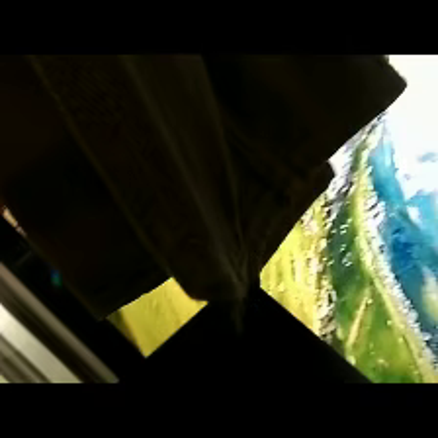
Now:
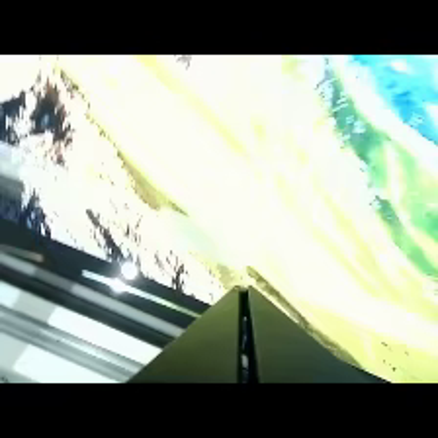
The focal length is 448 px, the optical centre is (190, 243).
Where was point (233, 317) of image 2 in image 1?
on the gripper
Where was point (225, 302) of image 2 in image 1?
on the gripper
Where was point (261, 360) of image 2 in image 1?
on the gripper
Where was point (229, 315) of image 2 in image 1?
on the gripper
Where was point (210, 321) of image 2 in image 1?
on the gripper
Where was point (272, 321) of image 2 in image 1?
on the gripper
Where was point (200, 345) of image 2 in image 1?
on the gripper
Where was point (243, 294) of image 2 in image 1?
on the gripper
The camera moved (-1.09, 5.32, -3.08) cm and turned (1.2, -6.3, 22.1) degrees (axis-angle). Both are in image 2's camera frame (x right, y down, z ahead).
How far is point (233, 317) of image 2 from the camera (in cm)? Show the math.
Same point in image 1: it moves with the camera, so can't triangulate
Depth ≈ 13.5 cm
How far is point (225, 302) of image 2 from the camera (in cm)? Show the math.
Same point in image 1: it moves with the camera, so can't triangulate
Depth ≈ 14.7 cm
